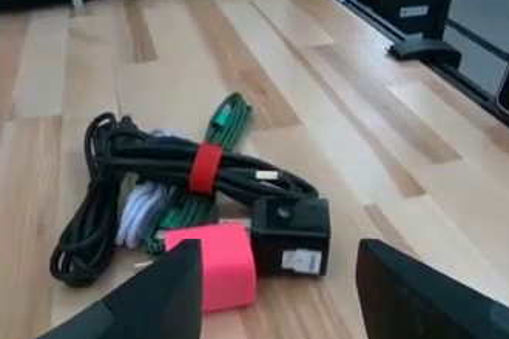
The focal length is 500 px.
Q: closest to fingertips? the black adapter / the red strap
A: The black adapter is the closer one.
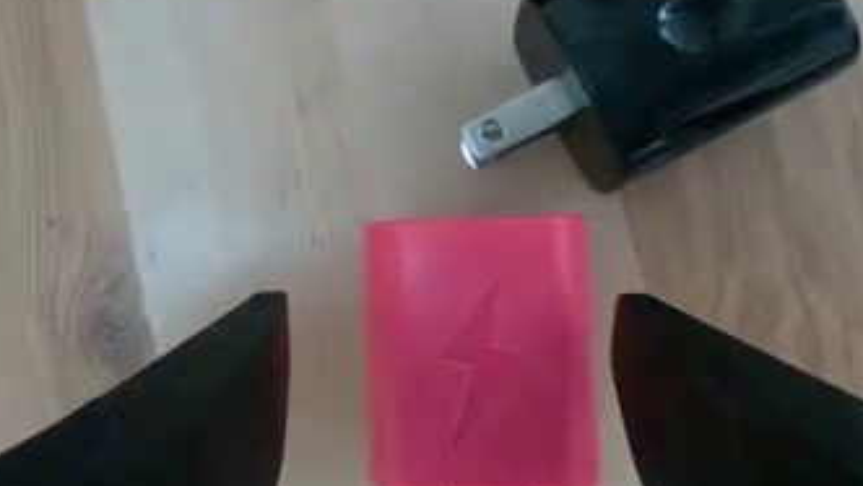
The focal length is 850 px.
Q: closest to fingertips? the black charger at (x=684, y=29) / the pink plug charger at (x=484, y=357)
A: The pink plug charger is the closer one.
